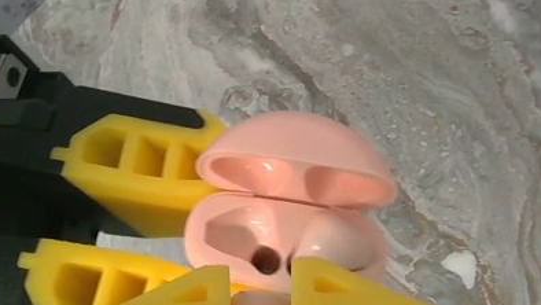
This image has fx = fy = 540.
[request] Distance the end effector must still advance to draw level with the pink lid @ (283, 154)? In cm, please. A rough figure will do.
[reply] 3
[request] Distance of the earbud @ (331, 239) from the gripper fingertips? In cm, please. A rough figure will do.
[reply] 3
